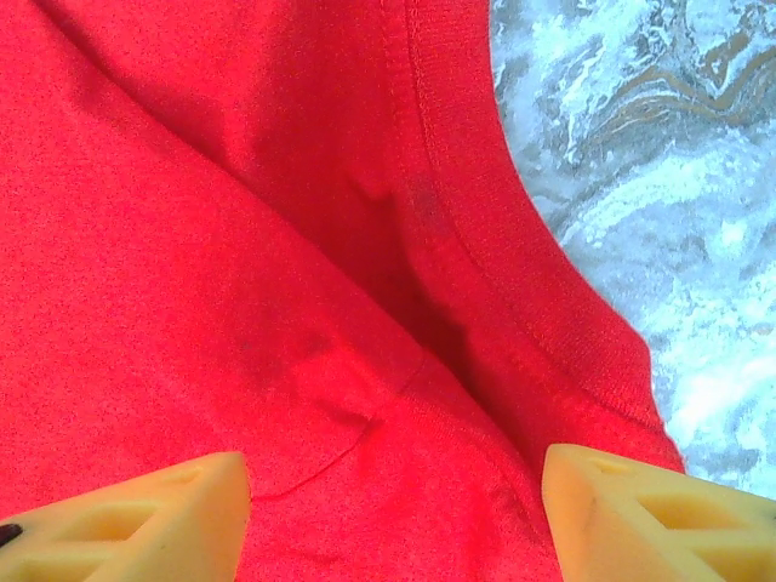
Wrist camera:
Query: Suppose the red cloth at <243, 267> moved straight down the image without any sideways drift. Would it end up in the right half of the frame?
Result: no
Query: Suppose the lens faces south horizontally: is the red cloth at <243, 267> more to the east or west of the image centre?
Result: east
